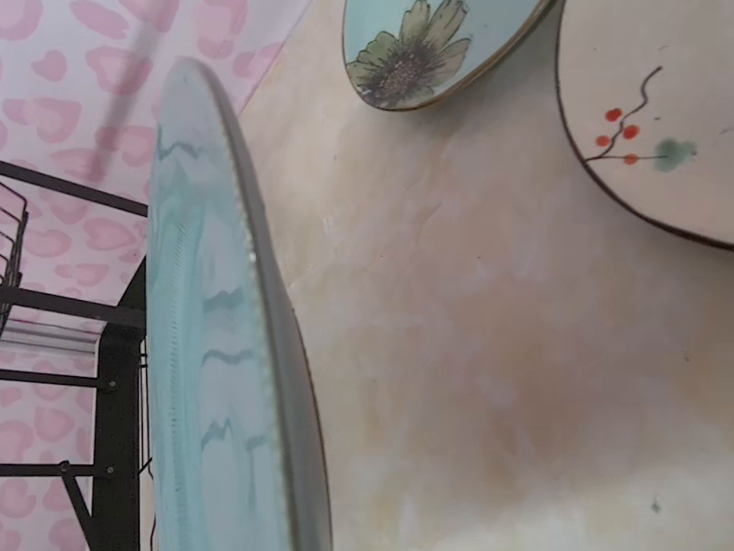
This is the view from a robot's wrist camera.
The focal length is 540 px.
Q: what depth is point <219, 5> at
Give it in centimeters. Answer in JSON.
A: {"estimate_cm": 52.4}
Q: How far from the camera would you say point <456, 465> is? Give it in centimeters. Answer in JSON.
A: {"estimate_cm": 28.1}
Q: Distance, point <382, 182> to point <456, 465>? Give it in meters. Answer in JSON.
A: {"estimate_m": 0.181}
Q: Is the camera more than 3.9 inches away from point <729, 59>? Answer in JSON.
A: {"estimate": true}
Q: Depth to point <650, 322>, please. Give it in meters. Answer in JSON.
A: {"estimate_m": 0.229}
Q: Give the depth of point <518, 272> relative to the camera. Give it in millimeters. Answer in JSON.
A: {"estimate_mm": 278}
